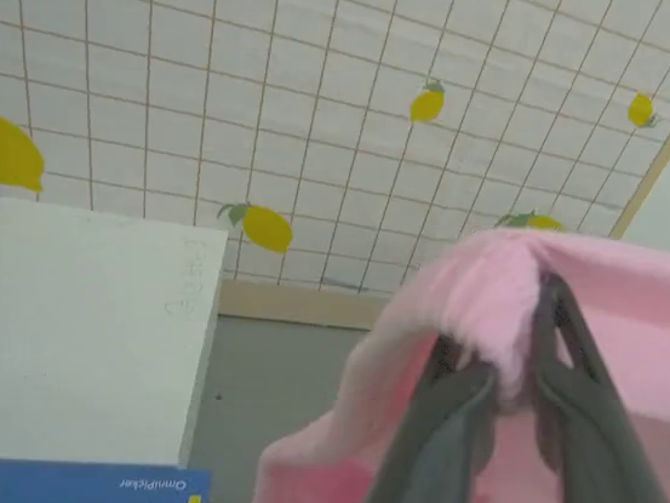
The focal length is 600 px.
distance the white box near (46,321) to point (245,383) (cm):
24.3
shallower of the white box near (46,321) and point (233,199):
white box near (46,321)
point (195,132) distance to camera (cm):
63.6
camera depth of point (245,383) (cm):
76.4
camera-to-point (106,246) distance (cm):
67.4
dist point (66,76) to point (233,199) (cm):
18.5
